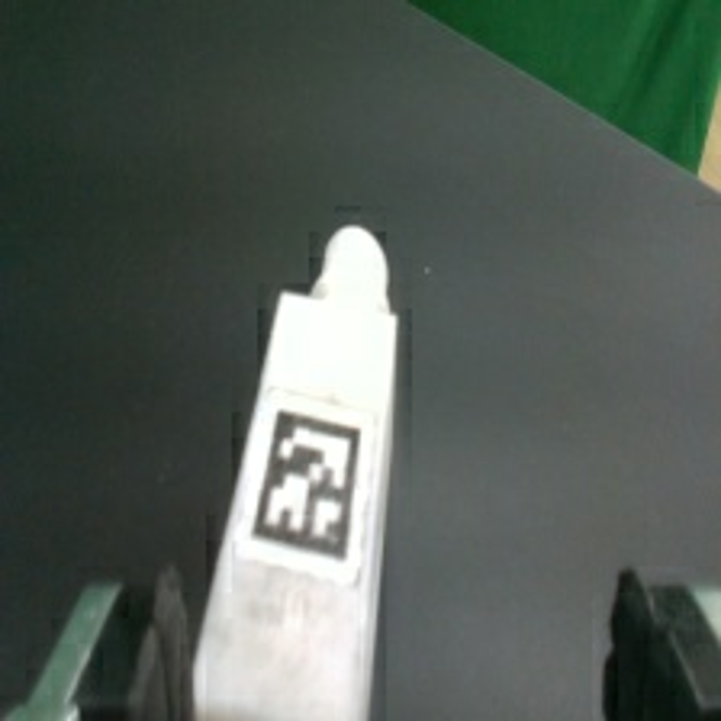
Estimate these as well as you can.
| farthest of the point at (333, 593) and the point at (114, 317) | point at (114, 317) |
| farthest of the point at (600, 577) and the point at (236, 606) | point at (600, 577) |
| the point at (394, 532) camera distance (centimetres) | 14.1 |
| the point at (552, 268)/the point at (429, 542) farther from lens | point at (552, 268) |
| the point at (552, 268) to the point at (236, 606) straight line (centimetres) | 14.1 |
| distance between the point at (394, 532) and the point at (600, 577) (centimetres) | 5.6 |
